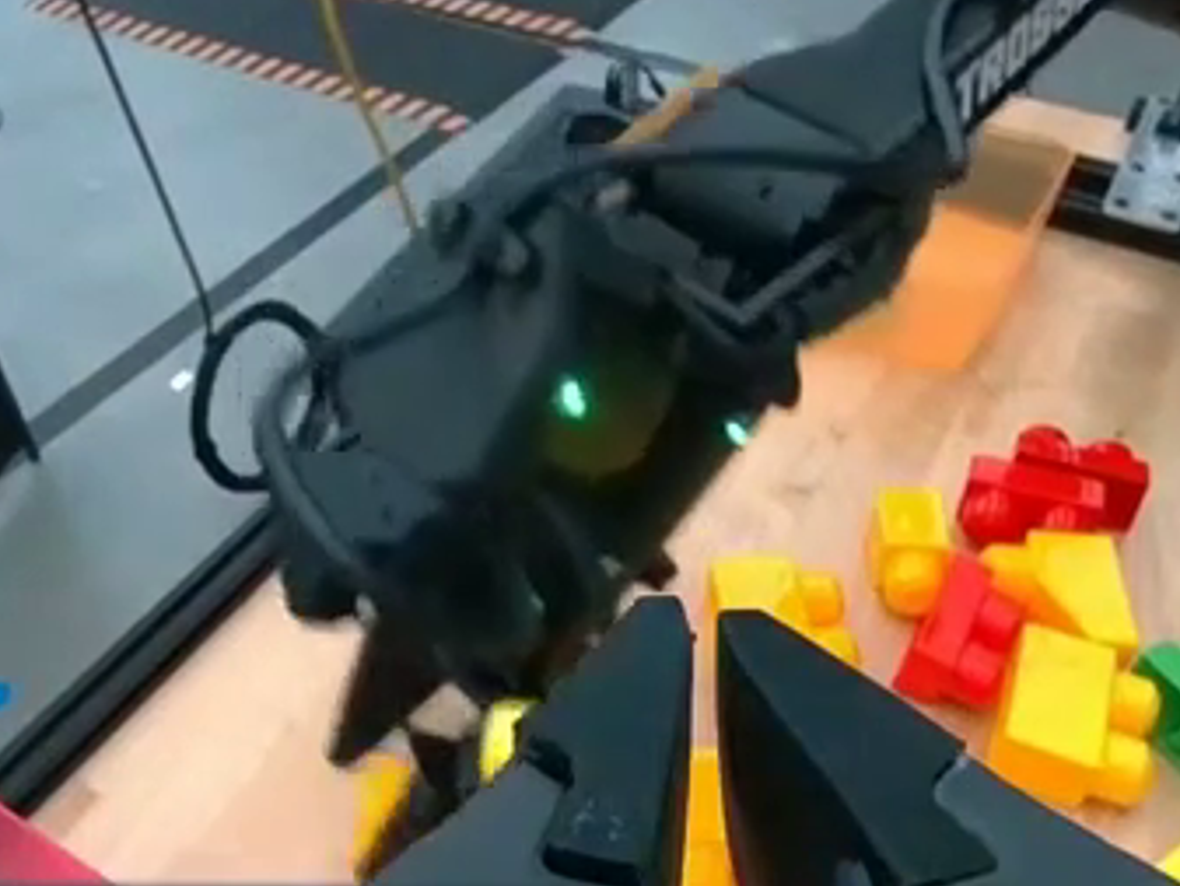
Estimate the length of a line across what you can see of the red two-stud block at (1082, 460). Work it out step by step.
Real span: about 6.1 cm
Edges: (1038, 428), (1139, 503)
Span in pixels = sqrt((1139 - 1038)^2 + (503 - 428)^2) = 126 px
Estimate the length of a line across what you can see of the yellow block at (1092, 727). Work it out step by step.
Real span: about 6.3 cm
Edges: (999, 701), (1147, 743)
Span in pixels = sqrt((1147 - 999)^2 + (743 - 701)^2) = 154 px
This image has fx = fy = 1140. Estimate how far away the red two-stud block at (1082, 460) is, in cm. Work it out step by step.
Distance = focal length * real span / span in pixels = 1140 * 6.1 / 126 = 55.2 cm
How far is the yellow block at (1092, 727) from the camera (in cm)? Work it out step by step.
Distance = focal length * real span / span in pixels = 1140 * 6.3 / 154 = 46.6 cm
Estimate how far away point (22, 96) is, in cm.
274.6
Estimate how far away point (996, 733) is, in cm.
46.4
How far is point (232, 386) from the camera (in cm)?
178.4
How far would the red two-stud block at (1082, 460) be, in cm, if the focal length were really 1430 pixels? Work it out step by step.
Distance = focal length * real span / span in pixels = 1430 * 6.1 / 126 = 69.2 cm
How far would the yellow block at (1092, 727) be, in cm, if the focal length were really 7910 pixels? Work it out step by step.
Distance = focal length * real span / span in pixels = 7910 * 6.3 / 154 = 323.6 cm
